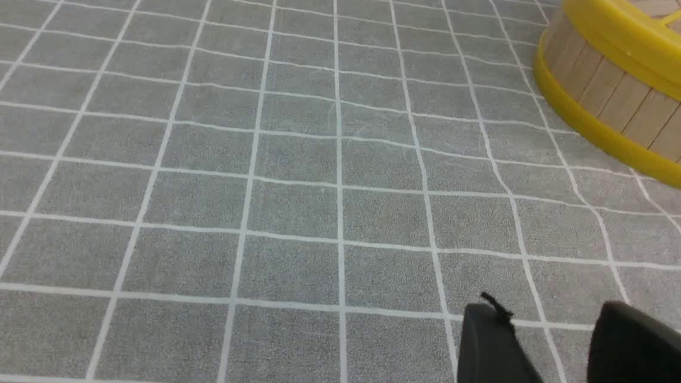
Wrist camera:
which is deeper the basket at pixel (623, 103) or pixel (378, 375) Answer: the basket at pixel (623, 103)
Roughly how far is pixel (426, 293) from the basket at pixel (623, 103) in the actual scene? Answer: 19.1 cm
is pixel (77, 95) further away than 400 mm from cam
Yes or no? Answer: no
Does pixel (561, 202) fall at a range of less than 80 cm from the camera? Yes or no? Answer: yes
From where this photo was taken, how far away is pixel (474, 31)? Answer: 44.9 cm
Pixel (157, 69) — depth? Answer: 33.4 cm
